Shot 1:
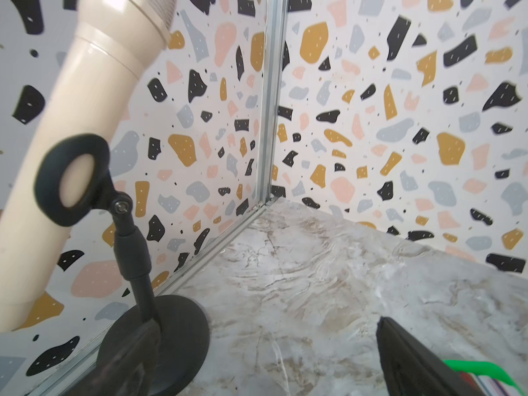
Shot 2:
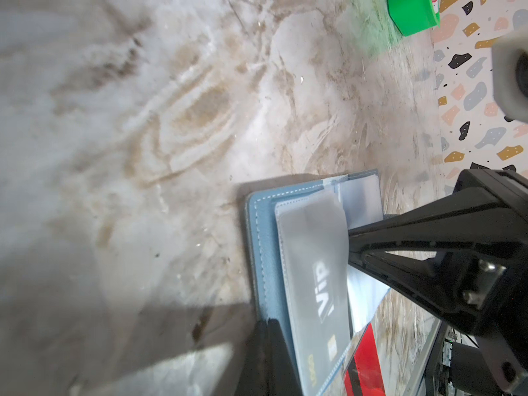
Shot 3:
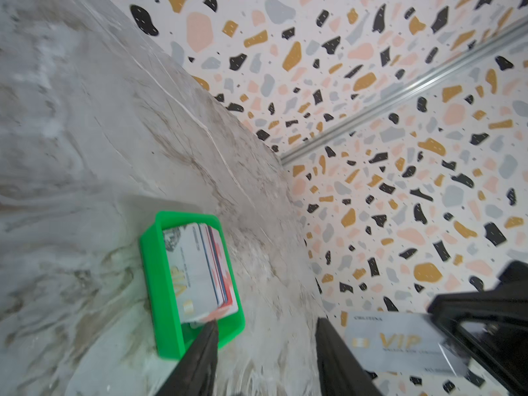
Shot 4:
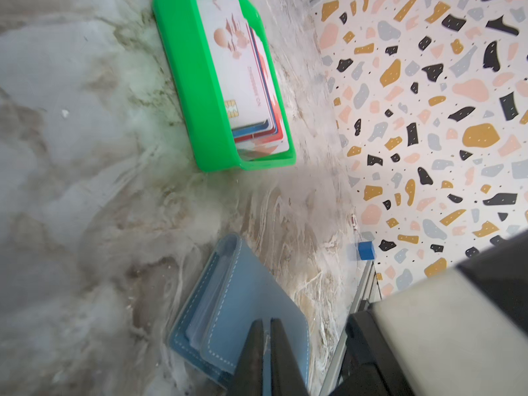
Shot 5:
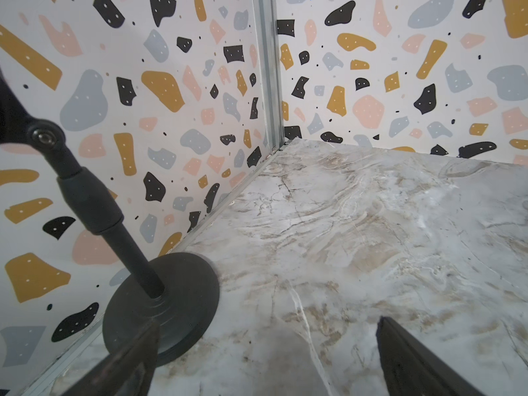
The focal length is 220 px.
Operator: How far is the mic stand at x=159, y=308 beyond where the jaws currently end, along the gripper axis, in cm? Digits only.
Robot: 8.9
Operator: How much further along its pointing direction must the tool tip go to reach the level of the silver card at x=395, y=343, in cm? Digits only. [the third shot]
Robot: 3.2
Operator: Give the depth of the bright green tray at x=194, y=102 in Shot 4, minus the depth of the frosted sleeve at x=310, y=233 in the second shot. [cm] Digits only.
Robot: 2.7
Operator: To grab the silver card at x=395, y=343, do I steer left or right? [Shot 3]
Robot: right
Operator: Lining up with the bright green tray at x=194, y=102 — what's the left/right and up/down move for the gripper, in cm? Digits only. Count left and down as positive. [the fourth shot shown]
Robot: [4.6, -7.9]
